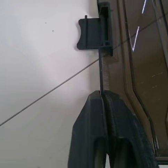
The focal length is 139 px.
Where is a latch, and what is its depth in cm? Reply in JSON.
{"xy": [94, 34], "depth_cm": 12.7}
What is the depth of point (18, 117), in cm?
12.0
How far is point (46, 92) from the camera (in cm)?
12.4
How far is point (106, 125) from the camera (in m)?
0.062
